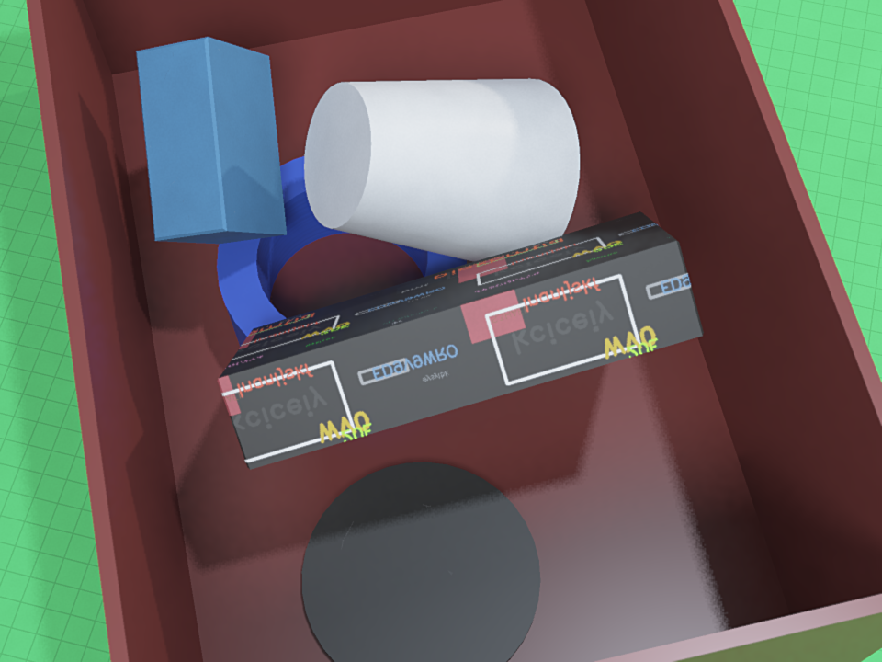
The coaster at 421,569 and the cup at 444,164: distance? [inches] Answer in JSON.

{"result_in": 7.1}

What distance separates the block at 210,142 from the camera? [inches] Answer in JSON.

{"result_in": 21.5}

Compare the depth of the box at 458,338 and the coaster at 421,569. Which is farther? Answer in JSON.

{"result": "coaster"}

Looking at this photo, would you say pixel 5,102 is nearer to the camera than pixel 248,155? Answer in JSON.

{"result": false}

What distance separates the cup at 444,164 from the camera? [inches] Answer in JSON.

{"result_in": 20.7}

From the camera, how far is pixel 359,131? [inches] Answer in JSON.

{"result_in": 20.5}

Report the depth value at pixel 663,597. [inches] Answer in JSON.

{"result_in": 23.2}

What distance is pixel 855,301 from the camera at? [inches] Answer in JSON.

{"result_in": 25.6}

